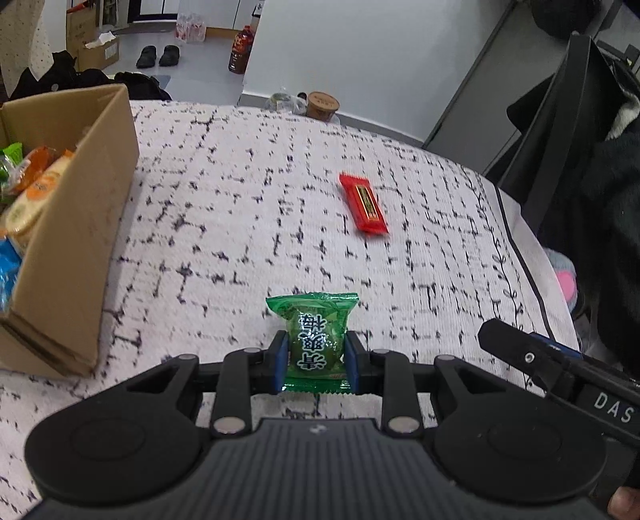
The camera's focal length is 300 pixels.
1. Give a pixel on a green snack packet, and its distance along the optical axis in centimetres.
(316,336), 14.0 centimetres
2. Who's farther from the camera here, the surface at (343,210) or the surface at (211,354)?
the surface at (343,210)
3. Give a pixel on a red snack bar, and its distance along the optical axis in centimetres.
(363,203), 26.8 centimetres
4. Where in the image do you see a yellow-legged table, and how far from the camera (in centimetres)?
no yellow-legged table in this image
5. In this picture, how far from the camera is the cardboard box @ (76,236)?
12.4 centimetres
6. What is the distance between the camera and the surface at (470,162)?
104.6 centimetres
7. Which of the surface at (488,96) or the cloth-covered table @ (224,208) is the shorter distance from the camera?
the cloth-covered table @ (224,208)
